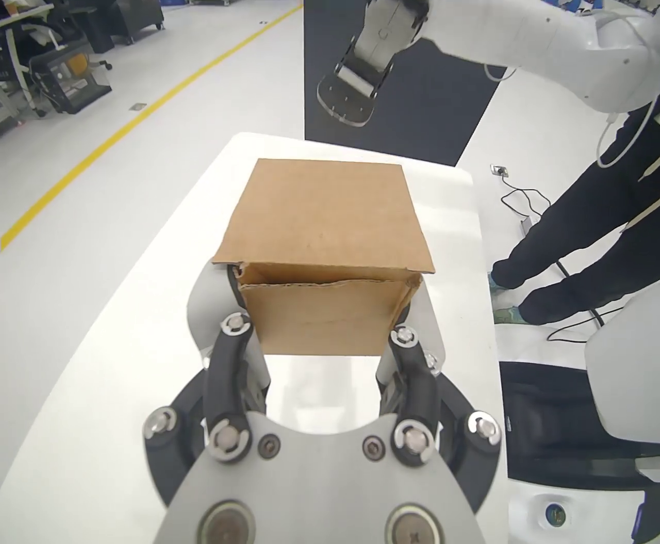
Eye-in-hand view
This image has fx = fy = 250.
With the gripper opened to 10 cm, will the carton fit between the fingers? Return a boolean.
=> true
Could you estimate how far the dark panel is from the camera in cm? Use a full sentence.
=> From where the picture was taken, the dark panel is about 98.0 cm away.
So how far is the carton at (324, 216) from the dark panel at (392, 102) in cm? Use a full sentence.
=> The vector from the carton to the dark panel has a length of 114.3 cm.
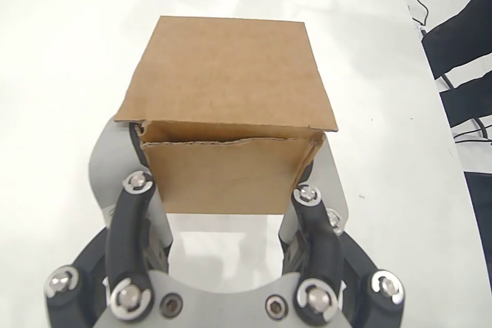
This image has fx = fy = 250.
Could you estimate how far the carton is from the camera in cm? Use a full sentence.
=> From where the picture was taken, the carton is about 10.3 cm away.
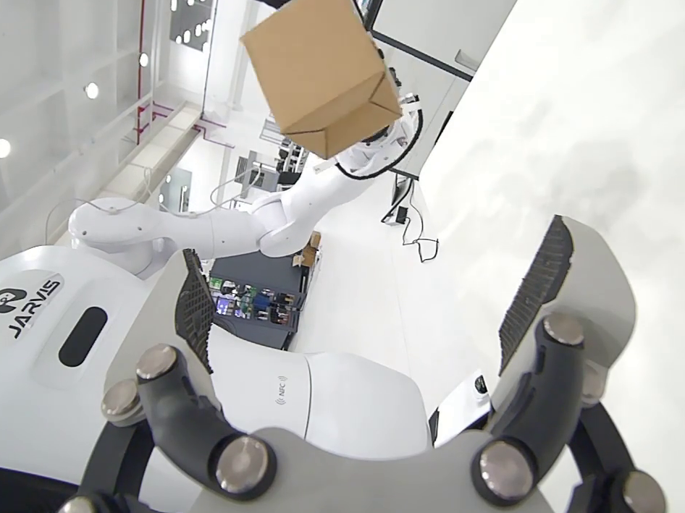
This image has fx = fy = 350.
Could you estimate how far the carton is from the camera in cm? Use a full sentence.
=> From where the picture was taken, the carton is about 23.1 cm away.
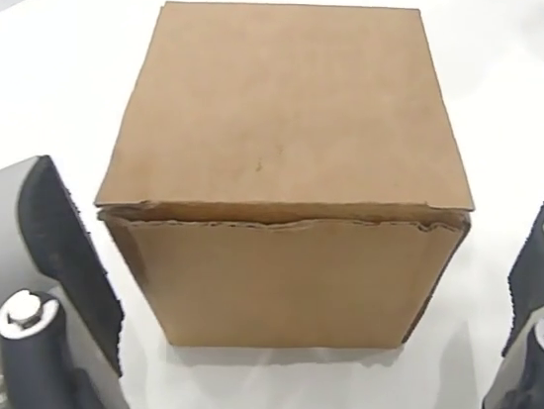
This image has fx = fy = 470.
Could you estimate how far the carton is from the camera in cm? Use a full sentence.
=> From where the picture was taken, the carton is about 10.6 cm away.
